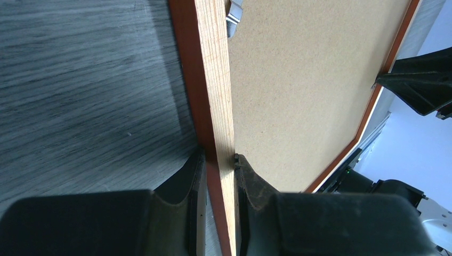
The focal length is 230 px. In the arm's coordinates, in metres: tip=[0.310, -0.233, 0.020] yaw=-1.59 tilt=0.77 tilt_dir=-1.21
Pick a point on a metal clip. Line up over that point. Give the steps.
Metal clip: at (234, 13)
Spot straight below the gripper: (221, 156)
Offset right in the picture ≈ 0.010 m
Offset up in the picture ≈ 0.083 m
Picture right, in the arm's axes = (cos(yaw), sin(yaw)) = (cos(-1.59), sin(-1.59)) = (-0.019, -1.000)
Picture up, in the arm's axes = (-sin(yaw), cos(yaw)) = (1.000, -0.019)
Move = offset right × picture right + offset up × picture up = 0.010 × (-0.019, -1.000) + 0.083 × (1.000, -0.019) = (0.083, -0.012) m
New position = tip + move = (0.310, -0.233) + (0.083, -0.012) = (0.393, -0.245) m
Distance to move = √(0.083² + (-0.012)²) = 0.084 m
Lined up before the move (within 0.02 m)? 0.084 ≥ 0.02, so no
